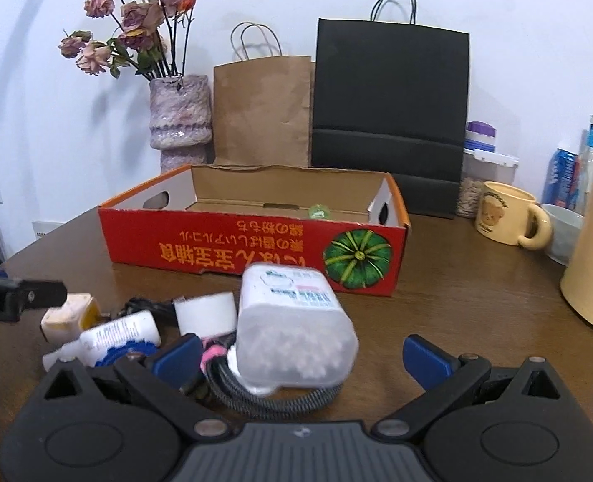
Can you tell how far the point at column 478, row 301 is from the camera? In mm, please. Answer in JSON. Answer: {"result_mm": 265}
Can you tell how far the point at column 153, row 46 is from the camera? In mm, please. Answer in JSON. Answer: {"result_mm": 442}
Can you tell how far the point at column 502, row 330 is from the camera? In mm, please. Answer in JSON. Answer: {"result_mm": 224}
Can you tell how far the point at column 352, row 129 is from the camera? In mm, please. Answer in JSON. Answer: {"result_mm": 477}
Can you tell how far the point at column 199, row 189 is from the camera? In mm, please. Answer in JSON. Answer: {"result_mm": 515}
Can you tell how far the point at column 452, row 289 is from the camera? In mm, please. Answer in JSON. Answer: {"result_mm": 285}
